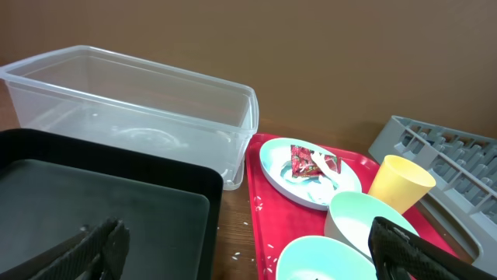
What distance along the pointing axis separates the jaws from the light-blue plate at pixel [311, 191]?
25 centimetres.
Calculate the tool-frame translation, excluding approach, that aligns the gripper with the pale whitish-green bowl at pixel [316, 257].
It's 7 centimetres right and 16 centimetres down in the gripper's frame.
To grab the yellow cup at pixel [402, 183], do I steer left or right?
For the yellow cup at pixel [402, 183], it's right.
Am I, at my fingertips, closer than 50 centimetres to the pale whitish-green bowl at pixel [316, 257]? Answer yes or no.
yes
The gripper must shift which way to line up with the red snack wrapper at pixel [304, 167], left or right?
The answer is right.
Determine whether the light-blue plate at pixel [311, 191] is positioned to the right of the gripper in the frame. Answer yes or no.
yes
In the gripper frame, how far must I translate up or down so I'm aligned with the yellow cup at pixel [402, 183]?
The TCP, moving up or down in the tool frame to center on the yellow cup at pixel [402, 183], needs to go 14 centimetres down.
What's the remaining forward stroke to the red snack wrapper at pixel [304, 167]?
About 28 centimetres along the axis.
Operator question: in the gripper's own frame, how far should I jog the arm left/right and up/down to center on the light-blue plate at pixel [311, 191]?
In the gripper frame, pointing the fingers straight at the light-blue plate at pixel [311, 191] calls for a shift of 10 centimetres right and 18 centimetres down.
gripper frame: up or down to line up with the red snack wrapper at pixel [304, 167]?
For pointing at the red snack wrapper at pixel [304, 167], the required vertical shift in the end effector's frame is down.
